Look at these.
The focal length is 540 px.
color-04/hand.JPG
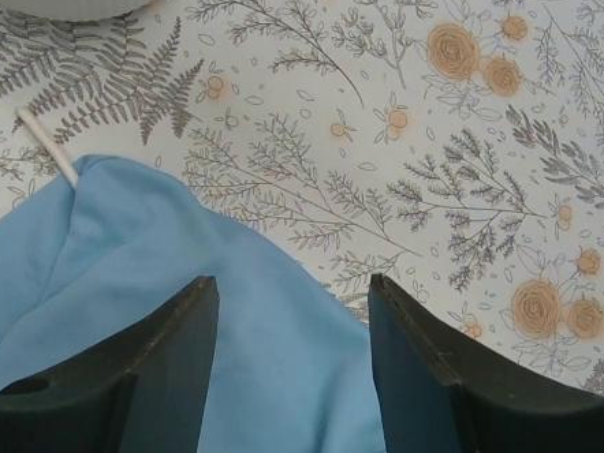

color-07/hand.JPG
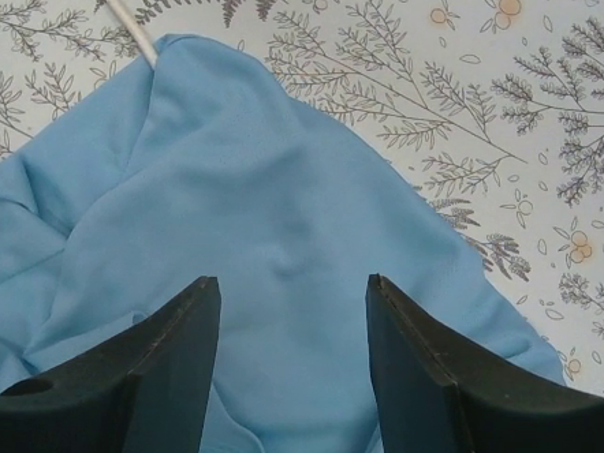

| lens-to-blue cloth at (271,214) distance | 0.265 m |
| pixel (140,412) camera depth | 0.076 m |
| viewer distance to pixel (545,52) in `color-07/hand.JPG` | 0.299 m |
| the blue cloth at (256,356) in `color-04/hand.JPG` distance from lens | 0.288 m |
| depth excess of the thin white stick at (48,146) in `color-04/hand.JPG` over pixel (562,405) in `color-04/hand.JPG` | 0.211 m |
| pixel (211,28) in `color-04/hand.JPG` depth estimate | 0.314 m |
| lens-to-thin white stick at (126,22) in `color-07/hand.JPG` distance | 0.264 m |
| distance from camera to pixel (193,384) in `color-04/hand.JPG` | 0.115 m |
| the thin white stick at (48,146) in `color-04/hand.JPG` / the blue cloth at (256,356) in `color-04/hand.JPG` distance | 0.154 m |
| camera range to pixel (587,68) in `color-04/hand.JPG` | 0.390 m |
